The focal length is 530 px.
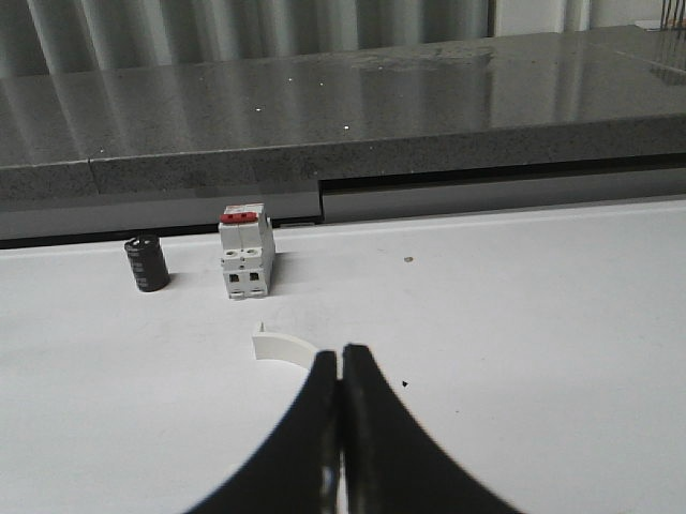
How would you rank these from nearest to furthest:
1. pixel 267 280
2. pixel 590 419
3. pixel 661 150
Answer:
1. pixel 590 419
2. pixel 267 280
3. pixel 661 150

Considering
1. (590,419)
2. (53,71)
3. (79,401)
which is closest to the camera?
(590,419)

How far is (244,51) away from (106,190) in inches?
22.19

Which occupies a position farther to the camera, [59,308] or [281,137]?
[281,137]

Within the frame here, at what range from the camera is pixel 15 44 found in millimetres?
1009

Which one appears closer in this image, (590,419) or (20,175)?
(590,419)

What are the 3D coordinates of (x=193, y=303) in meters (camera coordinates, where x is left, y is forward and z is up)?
(0.131, 0.475, -0.053)

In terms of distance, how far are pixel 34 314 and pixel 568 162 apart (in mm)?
551

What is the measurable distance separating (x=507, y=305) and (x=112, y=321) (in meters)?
0.337

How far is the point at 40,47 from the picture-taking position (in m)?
1.018

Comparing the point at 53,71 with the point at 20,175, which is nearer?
the point at 20,175

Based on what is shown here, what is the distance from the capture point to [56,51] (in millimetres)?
1007

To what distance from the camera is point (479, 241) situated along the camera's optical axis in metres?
0.529

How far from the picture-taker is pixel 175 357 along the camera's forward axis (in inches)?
16.19

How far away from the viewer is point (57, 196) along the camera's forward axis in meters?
0.561

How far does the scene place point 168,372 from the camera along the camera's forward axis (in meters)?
0.396

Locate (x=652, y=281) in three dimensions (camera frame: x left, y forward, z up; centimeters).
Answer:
(-26.2, 44.6, -3.1)

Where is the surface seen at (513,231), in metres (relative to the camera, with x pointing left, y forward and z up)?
(-0.178, 0.540, 0.013)

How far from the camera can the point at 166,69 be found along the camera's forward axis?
3.275 feet

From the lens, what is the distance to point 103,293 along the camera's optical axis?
50.3 centimetres

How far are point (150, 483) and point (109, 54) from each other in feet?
3.019

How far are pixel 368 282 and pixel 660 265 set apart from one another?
0.839ft

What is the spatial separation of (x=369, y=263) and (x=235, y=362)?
0.170 meters
